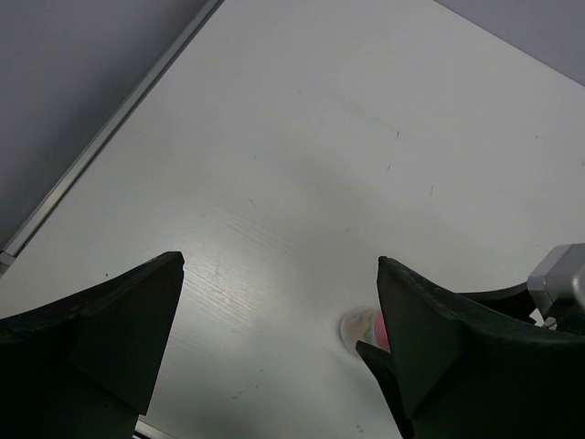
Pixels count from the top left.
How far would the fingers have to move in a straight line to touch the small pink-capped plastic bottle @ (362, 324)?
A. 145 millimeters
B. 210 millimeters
B.
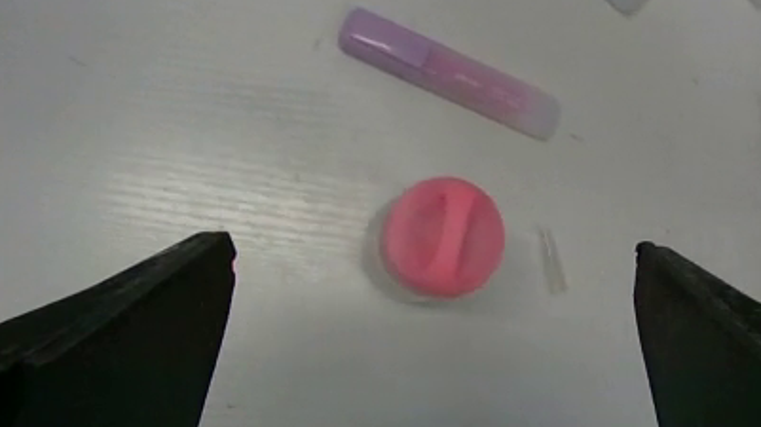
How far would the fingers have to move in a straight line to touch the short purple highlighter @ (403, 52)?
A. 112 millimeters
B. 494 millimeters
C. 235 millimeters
C.
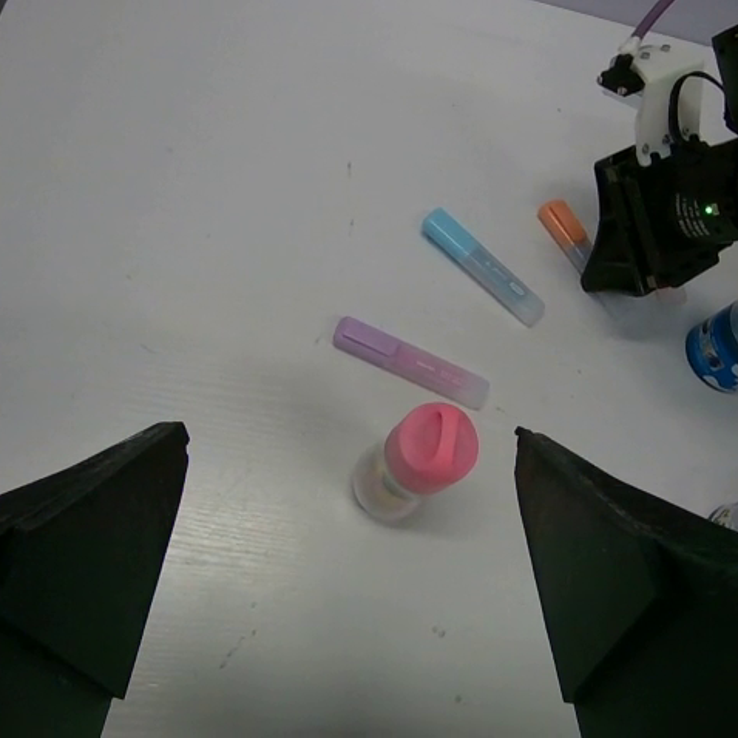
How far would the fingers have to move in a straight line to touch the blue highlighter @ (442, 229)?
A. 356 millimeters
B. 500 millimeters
A.
